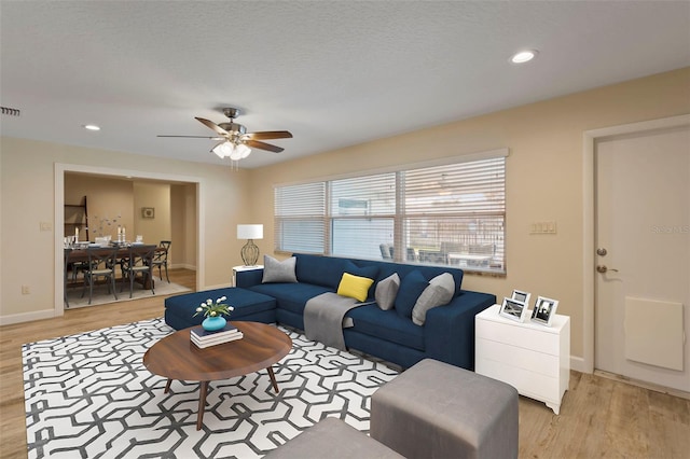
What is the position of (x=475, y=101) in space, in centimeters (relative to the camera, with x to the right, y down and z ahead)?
(130, -127, 312)

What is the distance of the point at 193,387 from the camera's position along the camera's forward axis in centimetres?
263

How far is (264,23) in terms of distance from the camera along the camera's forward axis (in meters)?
1.90

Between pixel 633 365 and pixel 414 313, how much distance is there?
1.94 meters

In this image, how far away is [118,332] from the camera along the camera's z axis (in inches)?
154

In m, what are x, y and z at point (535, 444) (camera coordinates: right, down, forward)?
(1.19, 1.34, 1.96)

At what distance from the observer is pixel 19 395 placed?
2504 millimetres

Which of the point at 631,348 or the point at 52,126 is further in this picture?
the point at 52,126

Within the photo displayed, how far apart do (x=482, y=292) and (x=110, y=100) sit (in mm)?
4315

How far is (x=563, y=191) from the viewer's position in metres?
2.99

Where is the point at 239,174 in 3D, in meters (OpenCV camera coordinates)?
(-2.28, -1.21, 6.81)

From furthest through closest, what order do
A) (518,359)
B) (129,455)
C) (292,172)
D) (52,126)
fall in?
(292,172) → (52,126) → (518,359) → (129,455)

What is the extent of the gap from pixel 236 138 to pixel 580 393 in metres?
3.91

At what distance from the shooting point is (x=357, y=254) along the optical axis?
4.83 metres

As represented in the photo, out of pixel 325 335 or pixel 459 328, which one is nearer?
pixel 459 328

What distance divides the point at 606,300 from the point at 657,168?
3.97 ft

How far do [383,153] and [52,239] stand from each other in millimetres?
5047

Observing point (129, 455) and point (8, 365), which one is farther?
point (8, 365)

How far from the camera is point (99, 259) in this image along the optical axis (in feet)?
18.3

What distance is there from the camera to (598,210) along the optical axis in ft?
9.56

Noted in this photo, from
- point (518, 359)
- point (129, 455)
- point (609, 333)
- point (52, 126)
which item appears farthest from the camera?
point (52, 126)

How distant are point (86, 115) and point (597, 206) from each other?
17.6 feet

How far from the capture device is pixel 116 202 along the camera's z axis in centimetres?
834
